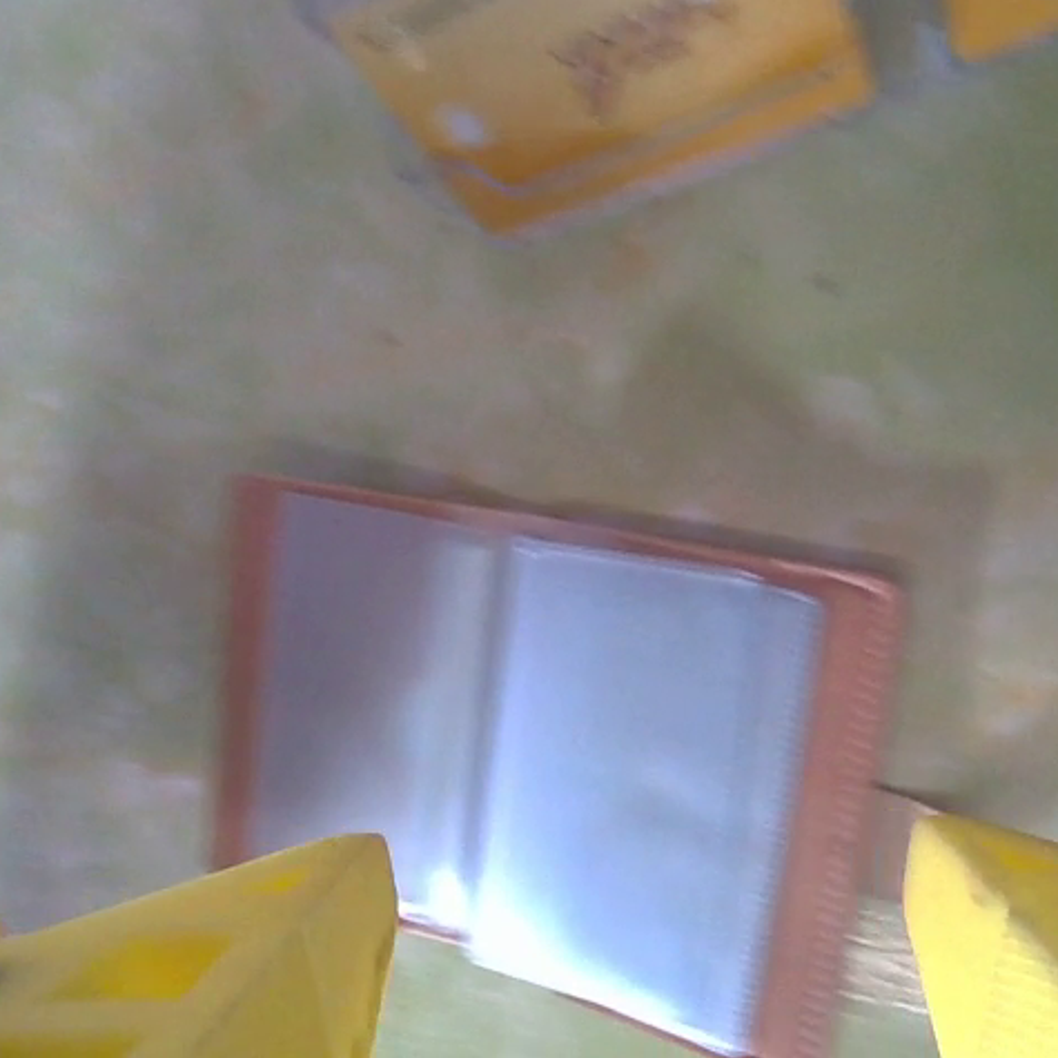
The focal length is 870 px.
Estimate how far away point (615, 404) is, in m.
0.19
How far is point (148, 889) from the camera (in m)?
0.26
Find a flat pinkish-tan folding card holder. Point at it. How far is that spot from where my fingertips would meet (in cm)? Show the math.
Where the fingertips would meet: at (648, 866), depth ≈ 9.3 cm
Flat pinkish-tan folding card holder: at (562, 749), depth ≈ 18.6 cm
Forward = object depth − fingertip depth = 18.6 − 9.3 = 9.3 cm
Right of the fingertips ≈ -1.7 cm
Down from the fingertips ≈ 1.1 cm
Straight-line distance = √(forward² + right² + down²) = √(9.3² + (-1.7)² + 1.1²) = 9.5 cm
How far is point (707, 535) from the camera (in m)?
0.18
